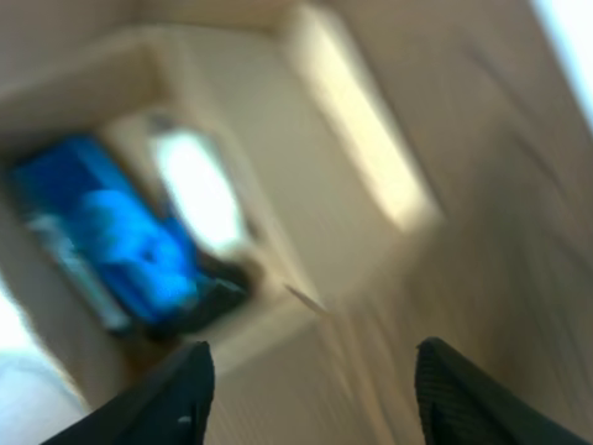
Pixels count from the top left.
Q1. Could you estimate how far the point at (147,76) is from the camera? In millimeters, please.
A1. Around 285 millimeters.

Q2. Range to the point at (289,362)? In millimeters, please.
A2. Around 339 millimeters.

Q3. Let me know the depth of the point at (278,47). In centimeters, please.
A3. Around 35.0 centimeters.

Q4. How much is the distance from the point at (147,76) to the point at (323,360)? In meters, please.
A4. Around 0.263 meters.

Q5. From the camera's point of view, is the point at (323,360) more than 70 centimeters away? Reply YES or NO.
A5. NO.

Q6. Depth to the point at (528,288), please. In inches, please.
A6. Around 15.0 inches.

